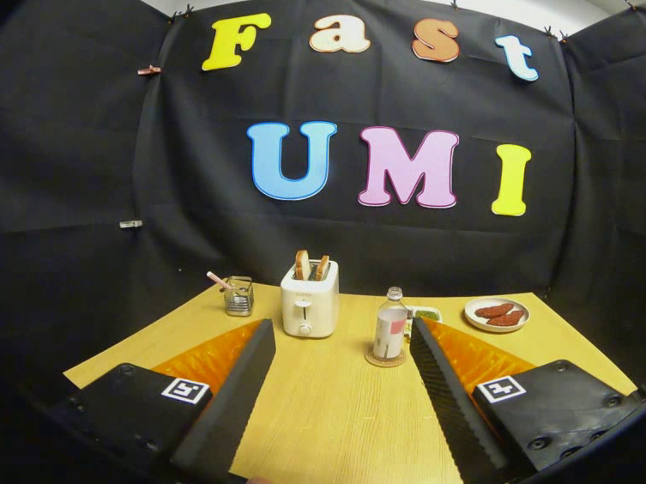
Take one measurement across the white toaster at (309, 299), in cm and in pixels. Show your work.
Actual span ≈ 12.3 cm
Endpoints: (281, 299), (337, 299)
Span in pixels = 337 − 281 = 56 px
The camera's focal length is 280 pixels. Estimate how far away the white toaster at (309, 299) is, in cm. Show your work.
Depth = focal length × actual span ÷ span in pixels = 280 × 12.3 ÷ 56 = 61.5 cm
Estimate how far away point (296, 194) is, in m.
0.935
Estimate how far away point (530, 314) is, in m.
0.625
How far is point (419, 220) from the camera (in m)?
0.954
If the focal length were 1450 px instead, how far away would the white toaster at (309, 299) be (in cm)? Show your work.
Depth = focal length × actual span ÷ span in pixels = 1450 × 12.3 ÷ 56 = 318.5 cm
